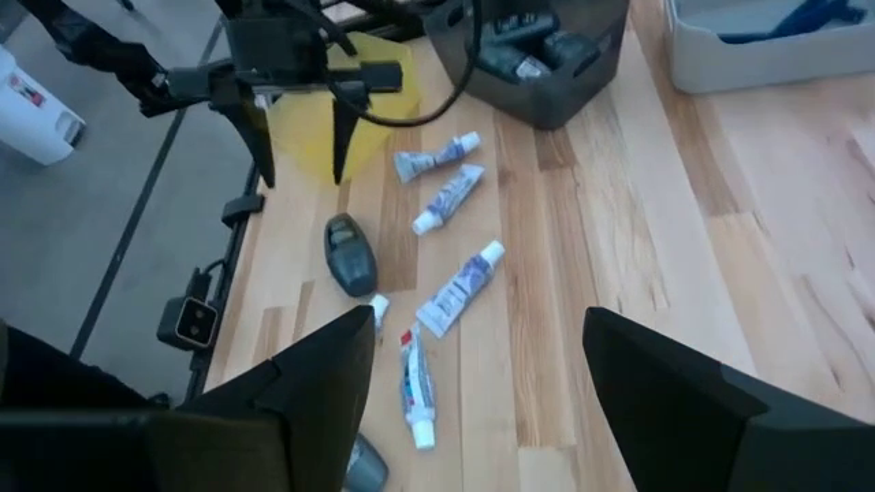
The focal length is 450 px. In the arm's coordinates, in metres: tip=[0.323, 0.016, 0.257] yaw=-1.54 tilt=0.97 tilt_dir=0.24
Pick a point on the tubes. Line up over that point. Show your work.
Tubes: pixel (458, 294)
Where the gripper would land: (561, 466)
Error right in the picture: about -0.070 m
Error up in the picture: about 0.144 m
Picture right, in the arm's axes = (cos(yaw), sin(yaw)) = (cos(-1.54), sin(-1.54)) = (0.031, -1.000)
Picture up, in the arm's axes = (-sin(yaw), cos(yaw)) = (1.000, 0.031)
Move = error right * picture right + error up * picture up = -0.070 * (0.031, -1.000) + 0.144 * (1.000, 0.031) = (0.142, 0.074) m
Goal = tip + move = (0.323, 0.016) + (0.142, 0.074) = (0.465, 0.090) m
Length of the move = sqrt(0.142^2 + 0.074^2) = 0.160 m
Lined up before the move (within 0.02 m)? 0.160 >= 0.02, so no
